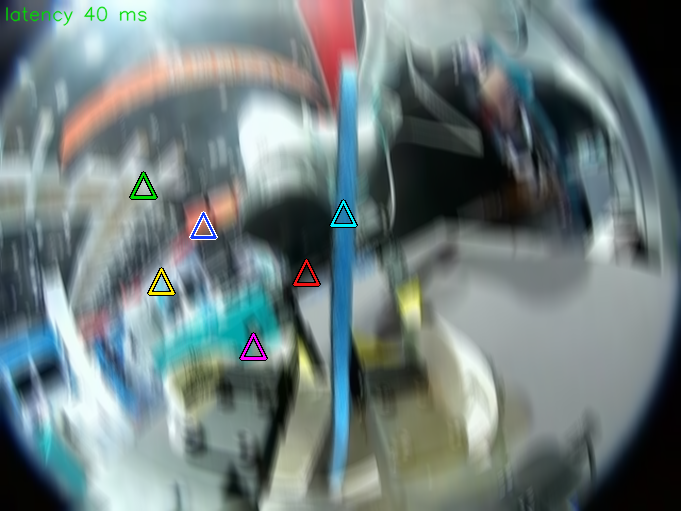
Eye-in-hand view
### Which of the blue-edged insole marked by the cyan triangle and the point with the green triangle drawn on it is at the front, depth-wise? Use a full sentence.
Looking at the blue-edged insole marked by the cyan triangle and the point with the green triangle drawn on it, what sits nearer the lens is the blue-edged insole marked by the cyan triangle.

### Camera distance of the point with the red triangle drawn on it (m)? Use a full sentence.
The camera sees the point with the red triangle drawn on it at a depth of 0.21 m.

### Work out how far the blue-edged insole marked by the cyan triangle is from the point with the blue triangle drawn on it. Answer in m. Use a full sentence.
The distance from the blue-edged insole marked by the cyan triangle to the point with the blue triangle drawn on it is 7.27 m.

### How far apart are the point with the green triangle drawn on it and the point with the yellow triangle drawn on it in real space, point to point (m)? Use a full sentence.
The straight-line distance between the point with the green triangle drawn on it and the point with the yellow triangle drawn on it is 2.68 m.

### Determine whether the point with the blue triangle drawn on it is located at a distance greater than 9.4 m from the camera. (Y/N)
N

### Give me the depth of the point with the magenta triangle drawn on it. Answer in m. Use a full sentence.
Along the camera's viewing axis, the point with the magenta triangle drawn on it is 0.44 m out.

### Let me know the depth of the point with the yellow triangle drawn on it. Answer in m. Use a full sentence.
The image puts the point with the yellow triangle drawn on it at a depth of 4.97 m.

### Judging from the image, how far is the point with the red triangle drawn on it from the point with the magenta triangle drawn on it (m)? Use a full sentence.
distance from the point with the red triangle drawn on it to the point with the magenta triangle drawn on it is roughly 0.32 m

